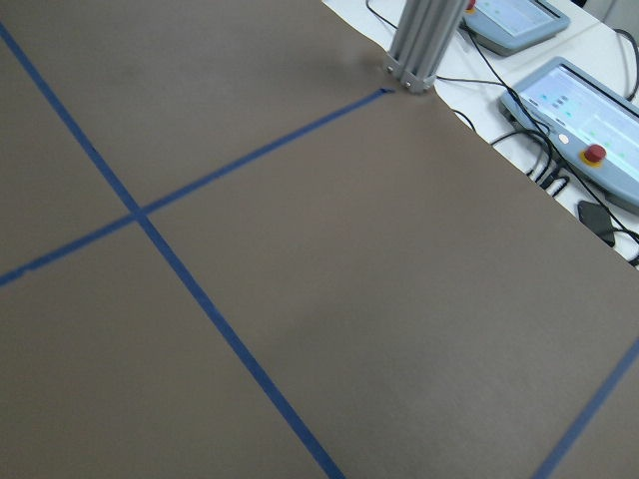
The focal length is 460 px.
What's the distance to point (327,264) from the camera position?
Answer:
roughly 44.6 centimetres
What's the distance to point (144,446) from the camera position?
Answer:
roughly 33.6 centimetres
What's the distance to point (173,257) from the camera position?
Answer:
roughly 42.0 centimetres
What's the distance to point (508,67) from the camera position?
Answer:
roughly 86.3 centimetres
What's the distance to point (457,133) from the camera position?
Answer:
roughly 58.1 centimetres
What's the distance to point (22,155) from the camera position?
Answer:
roughly 45.0 centimetres
